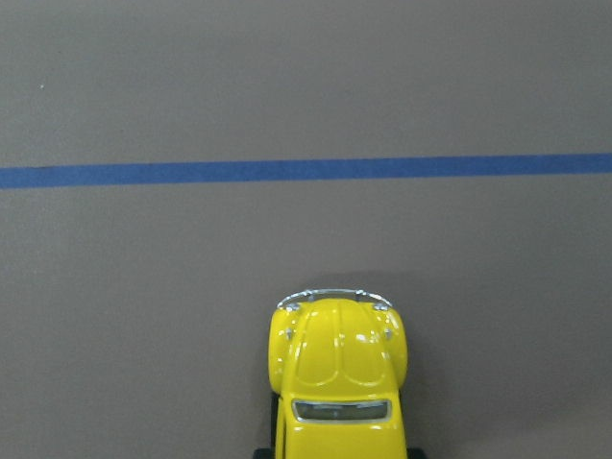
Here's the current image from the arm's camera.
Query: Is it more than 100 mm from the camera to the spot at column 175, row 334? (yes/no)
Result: yes
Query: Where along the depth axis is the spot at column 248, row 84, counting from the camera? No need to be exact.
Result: 214 mm
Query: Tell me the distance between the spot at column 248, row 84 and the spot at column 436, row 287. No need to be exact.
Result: 127 mm
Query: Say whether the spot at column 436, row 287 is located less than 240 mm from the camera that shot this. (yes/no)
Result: yes
